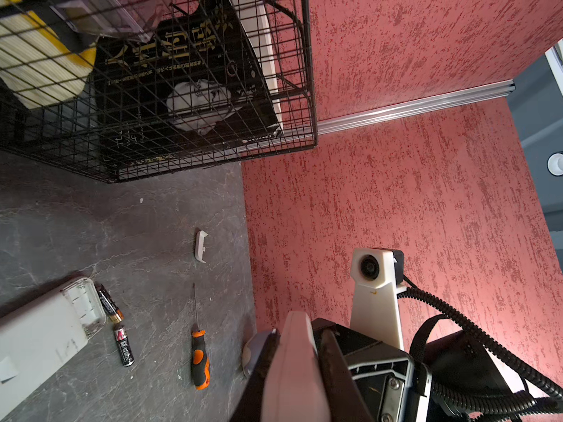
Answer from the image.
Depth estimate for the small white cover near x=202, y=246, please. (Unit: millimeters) 476
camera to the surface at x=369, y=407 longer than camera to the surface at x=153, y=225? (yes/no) No
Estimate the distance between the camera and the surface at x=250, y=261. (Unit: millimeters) 756
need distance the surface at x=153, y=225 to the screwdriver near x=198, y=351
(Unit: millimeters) 202
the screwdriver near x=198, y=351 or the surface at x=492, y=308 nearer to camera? screwdriver near x=198, y=351
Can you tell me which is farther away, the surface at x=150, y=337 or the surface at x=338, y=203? surface at x=338, y=203
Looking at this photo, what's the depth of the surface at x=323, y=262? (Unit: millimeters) 781
